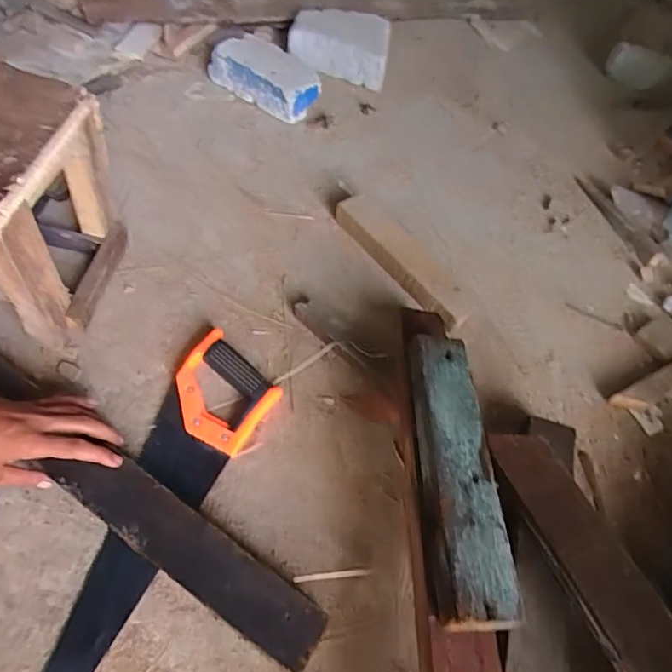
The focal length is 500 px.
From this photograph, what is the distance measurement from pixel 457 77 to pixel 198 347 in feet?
3.040

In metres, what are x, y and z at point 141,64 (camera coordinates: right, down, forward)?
(-0.375, -0.524, 0.963)

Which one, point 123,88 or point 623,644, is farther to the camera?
point 123,88

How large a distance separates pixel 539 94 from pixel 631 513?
3.152 ft

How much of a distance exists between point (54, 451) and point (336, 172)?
64.2 centimetres

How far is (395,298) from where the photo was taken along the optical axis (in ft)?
2.324

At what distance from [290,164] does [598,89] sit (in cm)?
80.8

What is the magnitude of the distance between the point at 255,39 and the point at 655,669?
3.556ft

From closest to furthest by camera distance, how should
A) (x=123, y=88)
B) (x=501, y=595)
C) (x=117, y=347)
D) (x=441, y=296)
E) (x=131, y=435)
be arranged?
1. (x=501, y=595)
2. (x=131, y=435)
3. (x=117, y=347)
4. (x=441, y=296)
5. (x=123, y=88)

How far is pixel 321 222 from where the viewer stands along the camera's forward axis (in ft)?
2.609

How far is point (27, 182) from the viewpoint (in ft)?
1.568

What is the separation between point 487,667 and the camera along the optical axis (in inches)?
16.17

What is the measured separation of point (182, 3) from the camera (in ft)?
3.423

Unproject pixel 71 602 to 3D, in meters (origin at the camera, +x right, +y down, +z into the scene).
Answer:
(-0.255, 0.257, 0.475)

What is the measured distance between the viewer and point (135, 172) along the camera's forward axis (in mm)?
802

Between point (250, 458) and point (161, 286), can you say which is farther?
point (161, 286)

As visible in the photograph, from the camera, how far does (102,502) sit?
0.487 meters

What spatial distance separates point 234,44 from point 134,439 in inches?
30.00

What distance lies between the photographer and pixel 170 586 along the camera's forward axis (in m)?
0.489

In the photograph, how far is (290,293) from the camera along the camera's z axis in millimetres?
710

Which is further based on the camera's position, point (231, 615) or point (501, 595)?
point (231, 615)

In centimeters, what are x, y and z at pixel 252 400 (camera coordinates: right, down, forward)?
(-9.9, 7.6, 58.4)

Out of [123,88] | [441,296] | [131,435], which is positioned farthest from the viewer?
[123,88]
